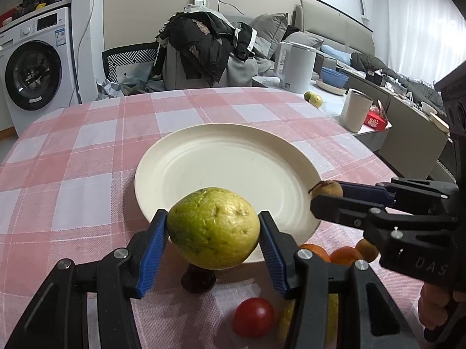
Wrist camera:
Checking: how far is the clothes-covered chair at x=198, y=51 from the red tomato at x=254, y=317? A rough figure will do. 44 inches.
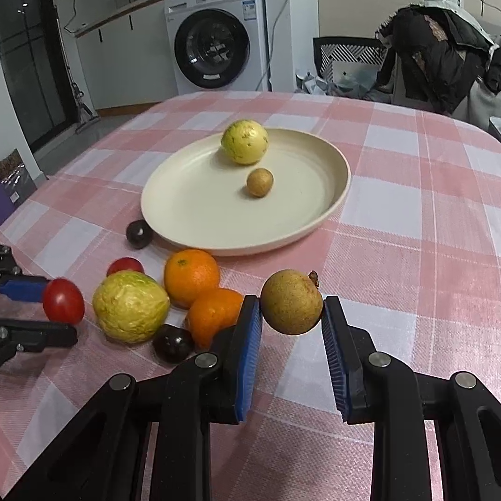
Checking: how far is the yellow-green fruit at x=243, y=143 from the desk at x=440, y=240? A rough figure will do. 8 inches.
